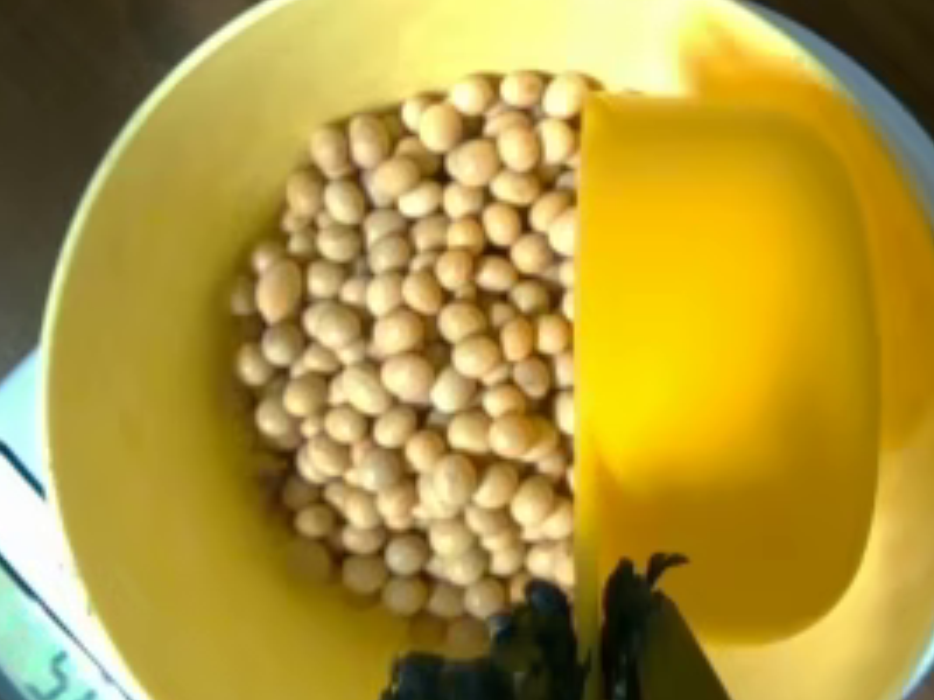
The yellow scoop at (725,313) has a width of 0.032 m.
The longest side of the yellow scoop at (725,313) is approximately 0.058 m.
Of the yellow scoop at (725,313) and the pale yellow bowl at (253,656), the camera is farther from the pale yellow bowl.
